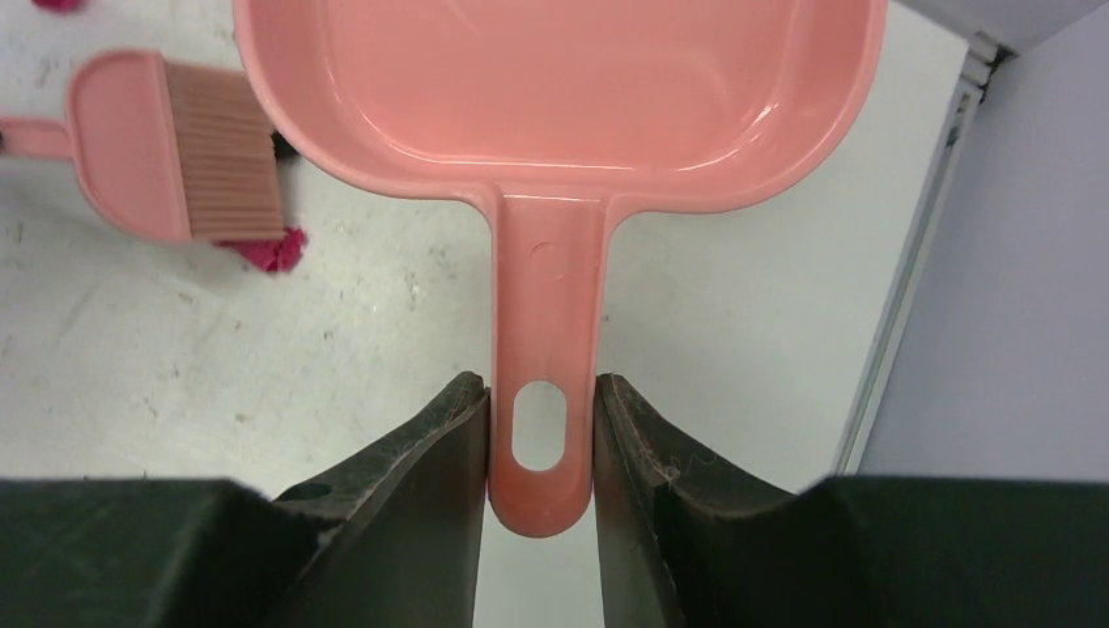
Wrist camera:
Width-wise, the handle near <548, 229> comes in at 0.023 meters.
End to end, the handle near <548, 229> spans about 0.080 meters.
